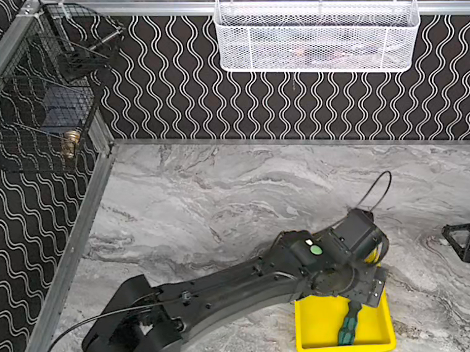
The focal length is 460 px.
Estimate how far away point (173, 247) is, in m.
1.031
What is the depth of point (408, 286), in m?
0.968
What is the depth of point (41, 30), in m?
0.913
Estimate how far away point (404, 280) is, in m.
0.981
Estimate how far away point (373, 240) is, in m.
0.655
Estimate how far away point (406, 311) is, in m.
0.934
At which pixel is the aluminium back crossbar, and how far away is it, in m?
(50, 3), 0.928 m
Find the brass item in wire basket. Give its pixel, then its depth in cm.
(70, 137), 82.9 cm
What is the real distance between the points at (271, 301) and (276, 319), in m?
0.377
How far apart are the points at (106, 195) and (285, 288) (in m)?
0.729
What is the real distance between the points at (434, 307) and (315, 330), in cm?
24.9
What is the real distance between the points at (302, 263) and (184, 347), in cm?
17.3
